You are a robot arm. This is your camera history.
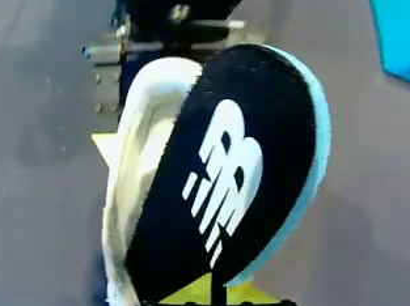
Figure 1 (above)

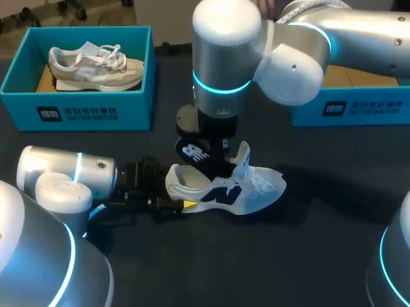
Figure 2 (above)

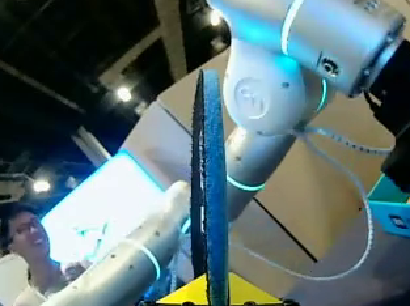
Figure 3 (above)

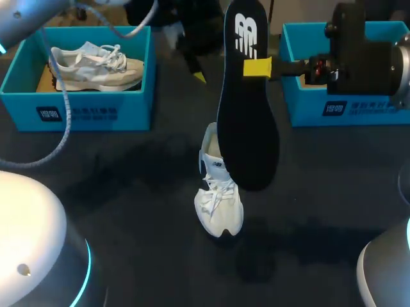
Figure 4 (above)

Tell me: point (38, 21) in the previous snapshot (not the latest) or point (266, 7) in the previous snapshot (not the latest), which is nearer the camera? Looks like point (266, 7) in the previous snapshot (not the latest).
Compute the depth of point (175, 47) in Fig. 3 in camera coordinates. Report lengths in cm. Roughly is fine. Roughly 558cm from the viewpoint.
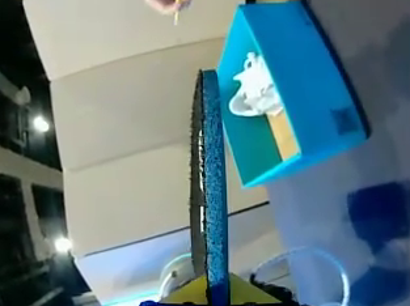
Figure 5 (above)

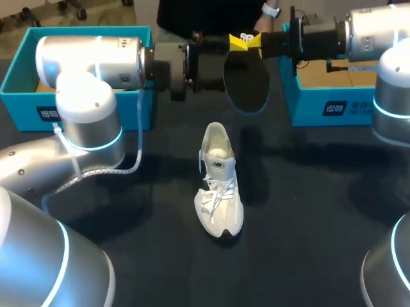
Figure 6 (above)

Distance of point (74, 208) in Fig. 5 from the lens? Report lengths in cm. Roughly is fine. I'd estimate 185cm.
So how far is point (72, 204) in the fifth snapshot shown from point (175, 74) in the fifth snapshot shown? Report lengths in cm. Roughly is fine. Best guess: 132cm.
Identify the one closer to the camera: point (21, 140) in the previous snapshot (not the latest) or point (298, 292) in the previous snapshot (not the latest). Should be point (298, 292) in the previous snapshot (not the latest).
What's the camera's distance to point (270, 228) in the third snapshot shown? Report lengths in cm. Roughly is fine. 184cm from the camera.
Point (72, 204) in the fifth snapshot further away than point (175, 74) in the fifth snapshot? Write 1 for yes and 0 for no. 0
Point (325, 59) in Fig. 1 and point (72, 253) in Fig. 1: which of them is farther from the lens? Point (325, 59) in Fig. 1.
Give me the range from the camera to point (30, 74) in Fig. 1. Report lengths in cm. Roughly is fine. I'd estimate 24cm.
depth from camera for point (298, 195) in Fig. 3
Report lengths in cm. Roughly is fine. About 189cm.
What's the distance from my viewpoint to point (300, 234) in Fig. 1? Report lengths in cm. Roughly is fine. It's roughly 24cm from the lens.
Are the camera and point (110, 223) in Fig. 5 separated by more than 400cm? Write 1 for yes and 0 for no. 0
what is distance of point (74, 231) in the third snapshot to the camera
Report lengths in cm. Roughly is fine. It's about 162cm away.
